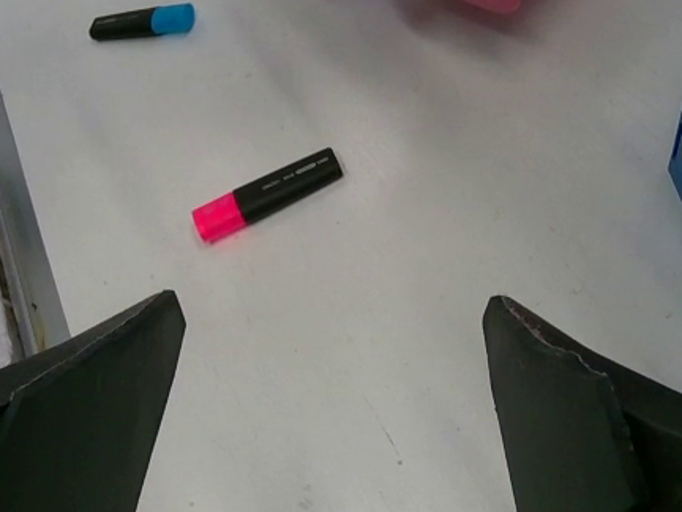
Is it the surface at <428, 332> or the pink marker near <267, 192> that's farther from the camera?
The farther one is the pink marker near <267, 192>.
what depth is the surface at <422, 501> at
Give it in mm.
Roughly 314 mm.
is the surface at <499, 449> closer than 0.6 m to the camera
Yes.
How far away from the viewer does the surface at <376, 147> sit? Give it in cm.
Approximately 42 cm.
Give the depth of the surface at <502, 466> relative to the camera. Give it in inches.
It's about 12 in away.
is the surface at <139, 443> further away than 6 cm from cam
Yes.
